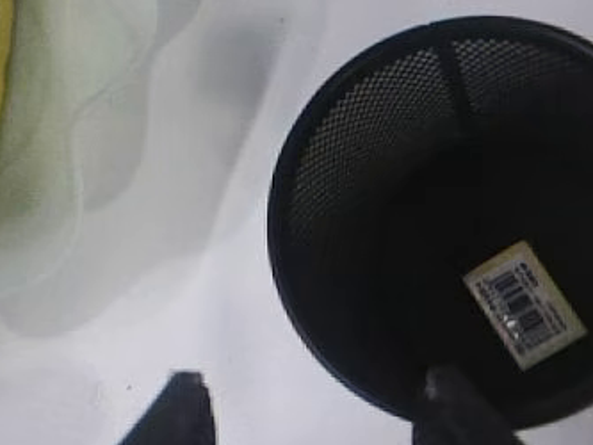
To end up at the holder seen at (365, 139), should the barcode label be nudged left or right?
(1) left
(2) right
(1) left
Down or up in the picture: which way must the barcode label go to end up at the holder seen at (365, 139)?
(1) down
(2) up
(2) up
